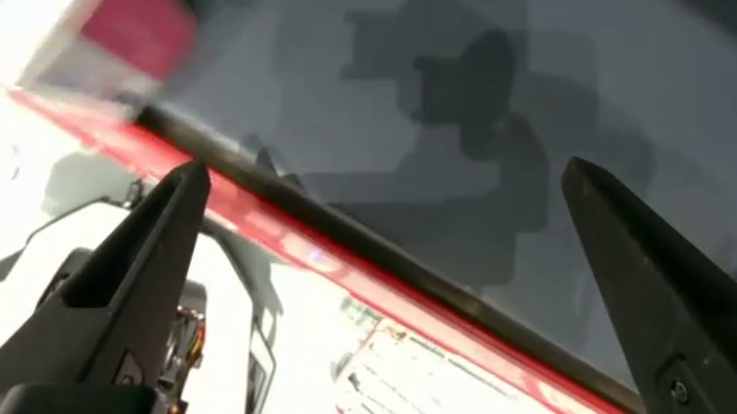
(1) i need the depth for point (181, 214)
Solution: In this image, the depth of point (181, 214) is roughly 0.10 metres.
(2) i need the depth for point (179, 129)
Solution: In this image, the depth of point (179, 129) is roughly 0.16 metres.
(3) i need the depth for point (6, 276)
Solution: In this image, the depth of point (6, 276) is roughly 0.89 metres.
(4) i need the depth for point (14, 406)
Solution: In this image, the depth of point (14, 406) is roughly 0.06 metres.
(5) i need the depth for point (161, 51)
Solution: In this image, the depth of point (161, 51) is roughly 0.14 metres.
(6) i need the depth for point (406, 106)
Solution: In this image, the depth of point (406, 106) is roughly 0.16 metres.
